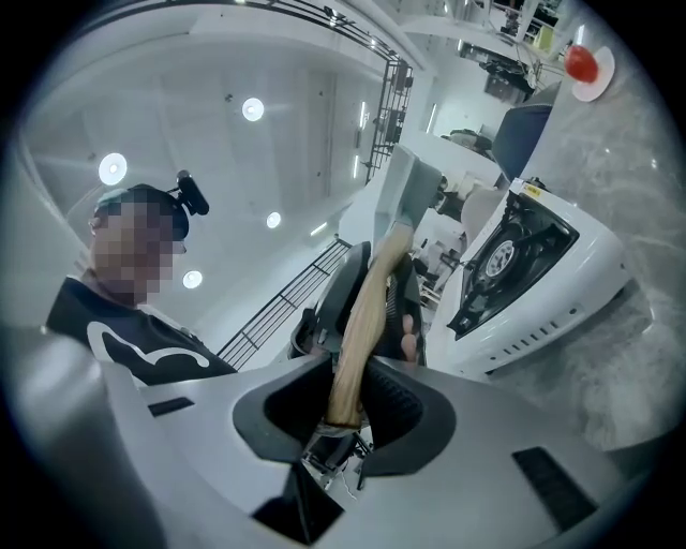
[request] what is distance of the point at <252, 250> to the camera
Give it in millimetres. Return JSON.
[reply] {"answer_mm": 4981}
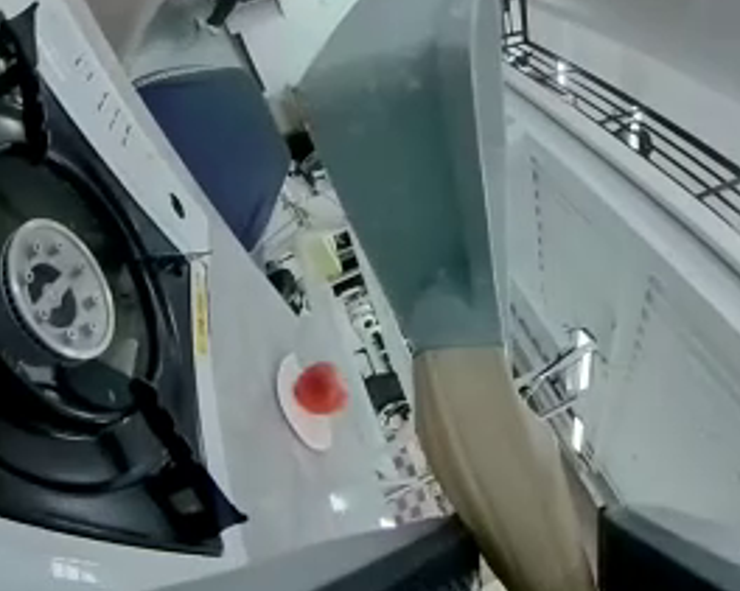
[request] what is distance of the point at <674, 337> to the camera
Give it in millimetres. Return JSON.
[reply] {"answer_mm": 2448}
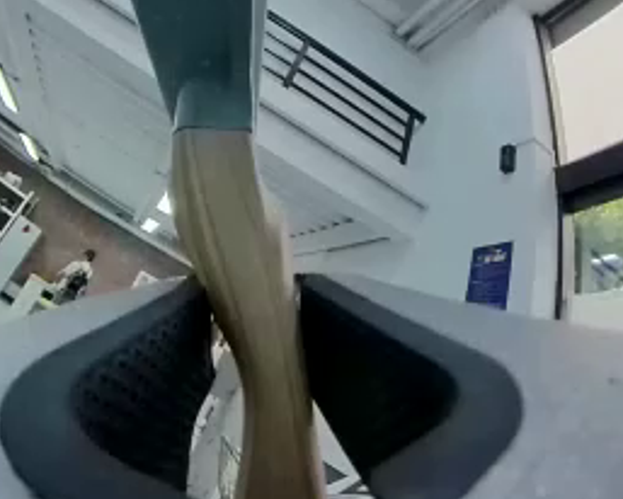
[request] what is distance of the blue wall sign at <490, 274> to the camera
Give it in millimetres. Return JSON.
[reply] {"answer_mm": 2187}
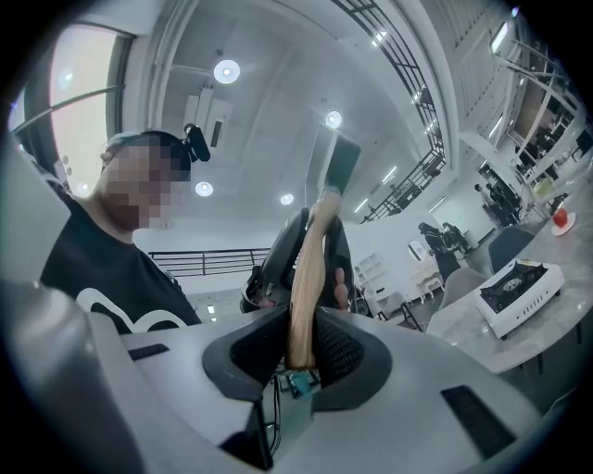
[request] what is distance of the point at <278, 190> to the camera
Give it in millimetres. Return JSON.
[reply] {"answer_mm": 5376}
